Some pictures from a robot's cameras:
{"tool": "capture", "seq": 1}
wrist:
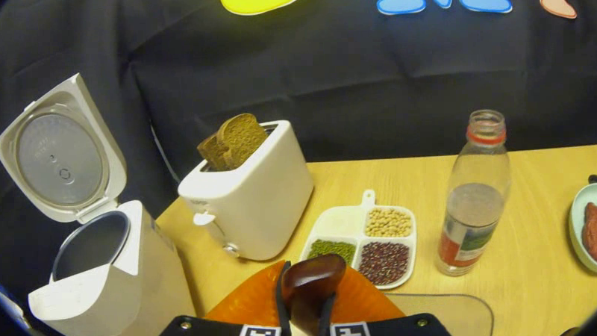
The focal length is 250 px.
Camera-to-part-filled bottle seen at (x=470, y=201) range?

165 millimetres

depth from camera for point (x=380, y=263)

287 millimetres

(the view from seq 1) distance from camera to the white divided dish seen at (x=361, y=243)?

327 millimetres

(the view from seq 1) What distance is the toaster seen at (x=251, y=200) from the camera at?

308 millimetres

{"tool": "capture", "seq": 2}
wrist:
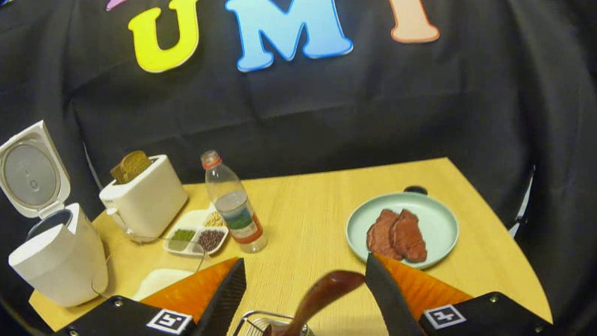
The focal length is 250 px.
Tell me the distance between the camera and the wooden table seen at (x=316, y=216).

502 millimetres

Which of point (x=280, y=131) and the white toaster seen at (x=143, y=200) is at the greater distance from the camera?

Point (x=280, y=131)

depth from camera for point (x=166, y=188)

571 millimetres

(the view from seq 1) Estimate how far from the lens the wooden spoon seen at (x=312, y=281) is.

92 millimetres

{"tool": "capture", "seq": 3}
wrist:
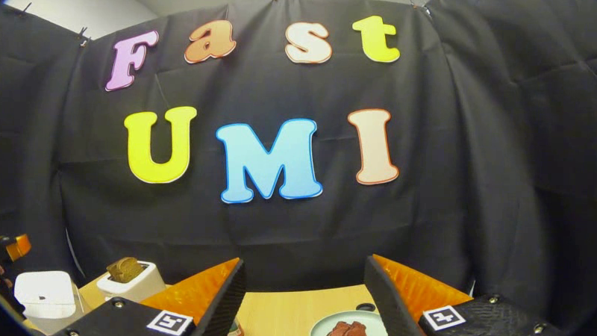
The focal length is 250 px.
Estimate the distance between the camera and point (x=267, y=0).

915 millimetres

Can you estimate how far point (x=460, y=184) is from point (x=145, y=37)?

1611 millimetres

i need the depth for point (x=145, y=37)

826 millimetres

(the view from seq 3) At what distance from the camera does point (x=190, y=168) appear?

817 millimetres

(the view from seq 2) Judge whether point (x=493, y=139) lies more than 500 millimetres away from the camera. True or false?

True

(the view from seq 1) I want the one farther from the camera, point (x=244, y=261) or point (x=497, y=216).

Point (x=244, y=261)

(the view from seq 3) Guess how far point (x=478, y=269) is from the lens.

659 millimetres

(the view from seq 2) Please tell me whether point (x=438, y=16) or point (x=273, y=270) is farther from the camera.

Point (x=438, y=16)

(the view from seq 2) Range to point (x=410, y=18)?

529 millimetres

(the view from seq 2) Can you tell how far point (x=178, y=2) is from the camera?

561 millimetres

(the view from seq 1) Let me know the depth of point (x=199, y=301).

312 millimetres

